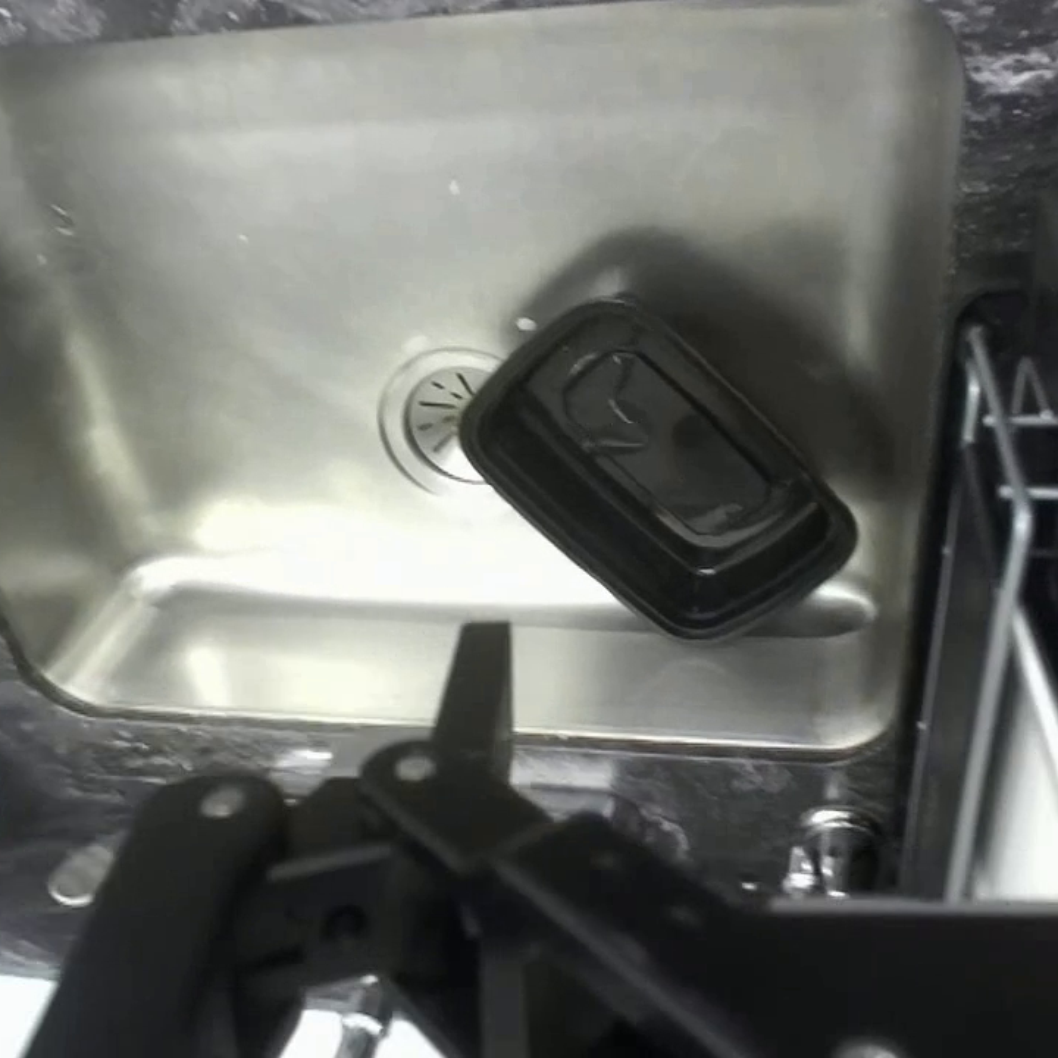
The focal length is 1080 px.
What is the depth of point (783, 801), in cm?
62.5
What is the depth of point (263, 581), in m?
0.765
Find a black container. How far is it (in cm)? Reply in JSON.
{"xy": [616, 438], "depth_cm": 65.8}
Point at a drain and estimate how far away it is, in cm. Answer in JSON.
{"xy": [432, 387], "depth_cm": 67.4}
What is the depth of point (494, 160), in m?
0.578
